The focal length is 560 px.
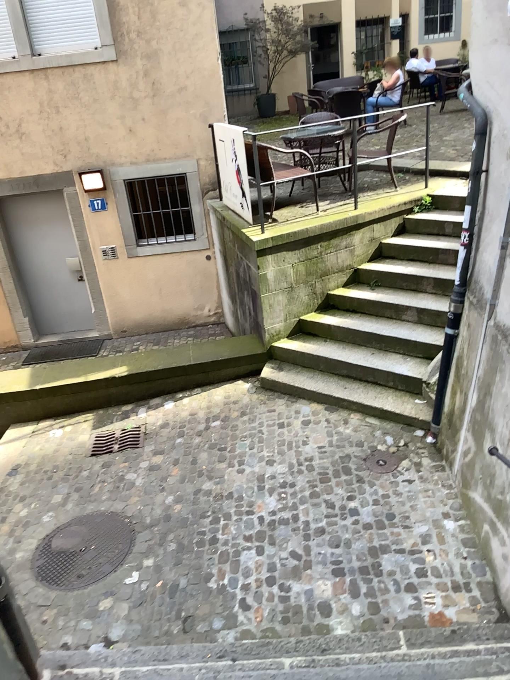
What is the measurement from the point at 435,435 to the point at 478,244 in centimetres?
157

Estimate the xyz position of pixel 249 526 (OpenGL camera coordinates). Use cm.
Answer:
(-3, -137, -399)

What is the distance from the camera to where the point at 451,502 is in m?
3.88

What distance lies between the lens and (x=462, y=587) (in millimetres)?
3291

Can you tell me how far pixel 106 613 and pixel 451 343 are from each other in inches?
118

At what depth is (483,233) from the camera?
3680 mm

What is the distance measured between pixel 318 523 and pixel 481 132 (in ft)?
9.27

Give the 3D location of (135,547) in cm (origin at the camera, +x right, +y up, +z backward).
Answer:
(-83, -151, -397)

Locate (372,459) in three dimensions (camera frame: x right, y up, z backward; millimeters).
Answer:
(931, -1001, -4449)

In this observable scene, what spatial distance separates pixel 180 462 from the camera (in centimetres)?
481

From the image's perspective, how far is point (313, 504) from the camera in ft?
13.4

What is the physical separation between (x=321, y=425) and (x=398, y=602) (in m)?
1.90

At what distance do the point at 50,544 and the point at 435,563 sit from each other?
2676mm

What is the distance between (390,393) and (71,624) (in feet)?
10.0

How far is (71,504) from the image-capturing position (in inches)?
176

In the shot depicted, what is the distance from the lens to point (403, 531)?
3.74 meters

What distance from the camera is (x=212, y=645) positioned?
10.3 ft

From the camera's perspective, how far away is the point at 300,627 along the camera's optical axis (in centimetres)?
321
